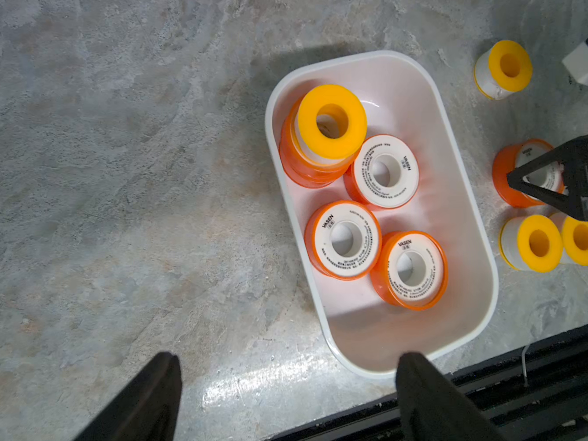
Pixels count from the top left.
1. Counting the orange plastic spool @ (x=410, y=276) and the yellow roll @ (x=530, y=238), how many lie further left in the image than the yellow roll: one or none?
one
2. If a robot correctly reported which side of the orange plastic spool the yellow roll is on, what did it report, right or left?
right
